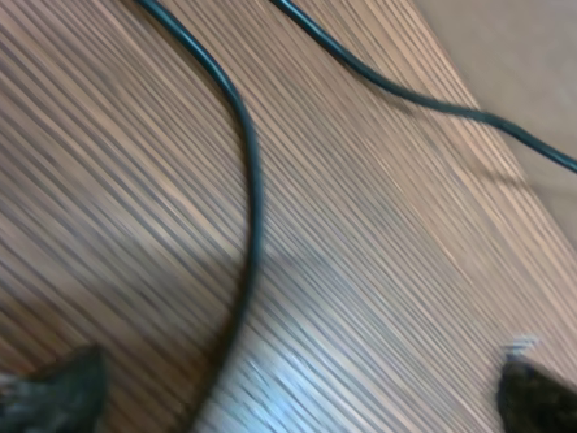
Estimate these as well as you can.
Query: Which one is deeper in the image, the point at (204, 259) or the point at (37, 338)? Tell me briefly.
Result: The point at (204, 259) is deeper.
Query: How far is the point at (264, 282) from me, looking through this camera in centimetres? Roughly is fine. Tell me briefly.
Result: The point at (264, 282) sits about 15 centimeters away.
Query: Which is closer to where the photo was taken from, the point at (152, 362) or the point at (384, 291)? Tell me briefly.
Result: Pretty sure it's the point at (152, 362).
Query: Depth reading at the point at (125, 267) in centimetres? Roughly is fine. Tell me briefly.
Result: I'd say 13 centimeters.
